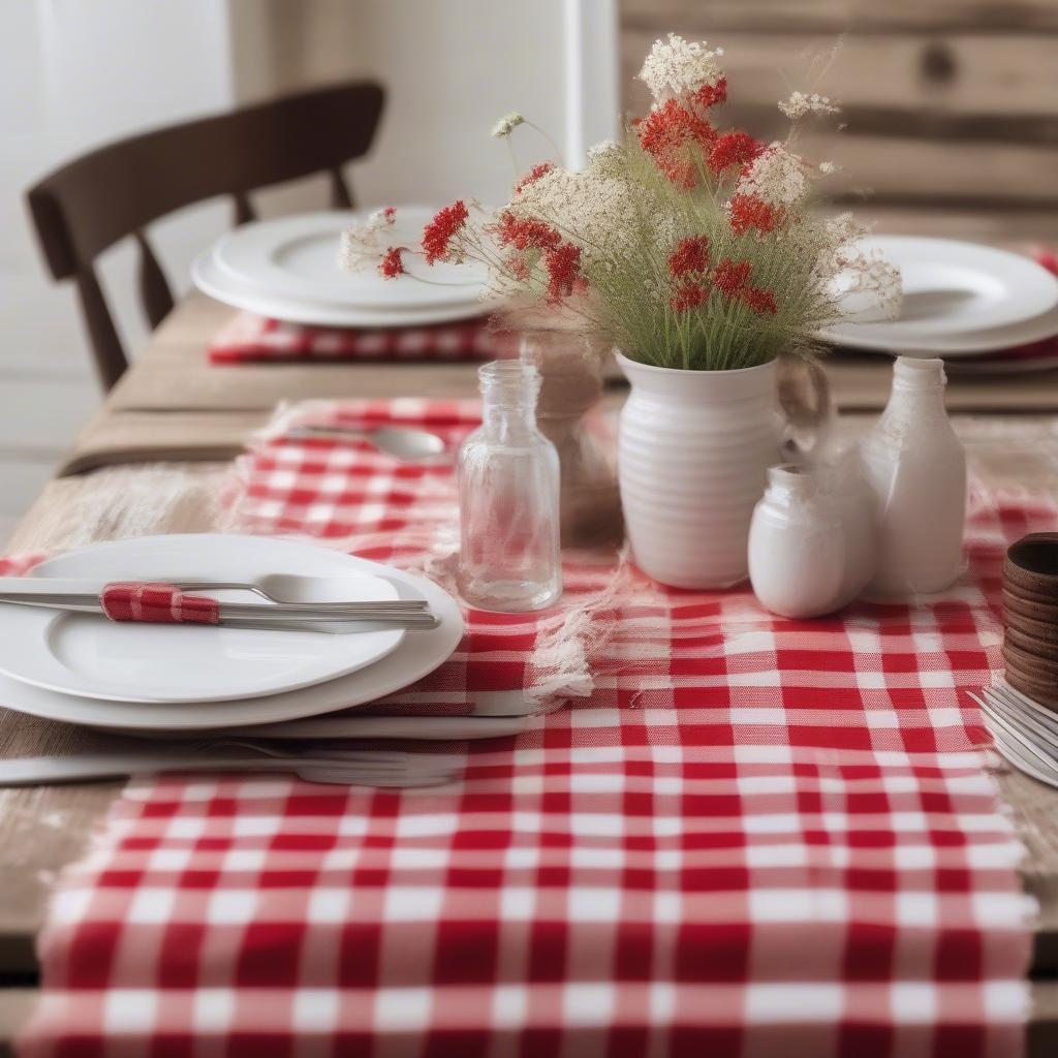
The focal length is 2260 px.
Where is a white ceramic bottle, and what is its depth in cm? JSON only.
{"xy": [915, 484], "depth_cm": 140.9}
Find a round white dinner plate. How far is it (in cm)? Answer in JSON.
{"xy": [318, 309], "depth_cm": 189.1}
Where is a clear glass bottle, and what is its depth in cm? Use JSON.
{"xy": [509, 497], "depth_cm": 142.1}
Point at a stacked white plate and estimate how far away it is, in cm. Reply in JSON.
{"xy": [318, 280], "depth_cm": 194.3}
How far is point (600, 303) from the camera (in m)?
1.40
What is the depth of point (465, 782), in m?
1.25
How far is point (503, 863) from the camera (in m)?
1.19
